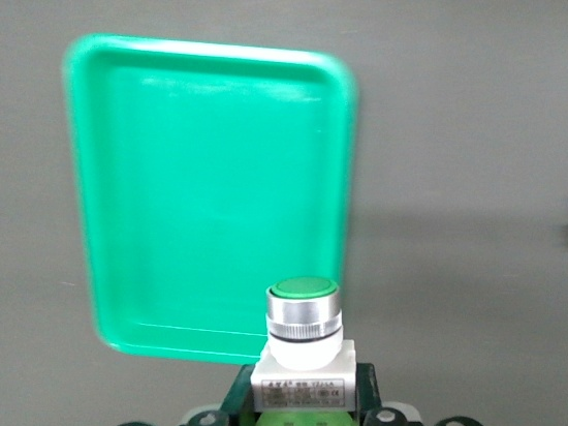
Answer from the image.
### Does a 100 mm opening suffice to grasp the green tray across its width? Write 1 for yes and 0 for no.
0

